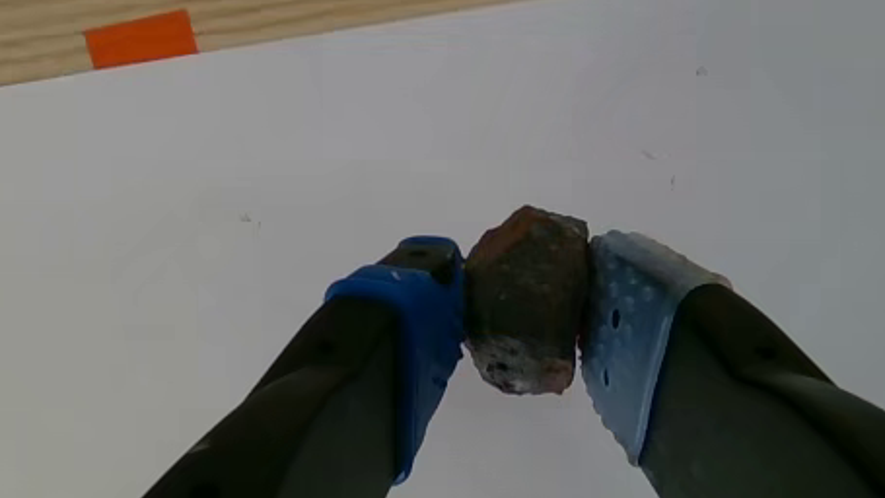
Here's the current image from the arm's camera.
Prompt: Give an estimate of the overall length of the small brown rock. Reply in plain English.
Response: Roughly 35 millimeters.

Prompt: Wider than 10 millimeters? I mean the small brown rock.
Response: yes

Prompt: Please tell me the depth of the white sheet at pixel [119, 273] as seen from the camera. Reply in plain English.
Response: 144 millimeters.

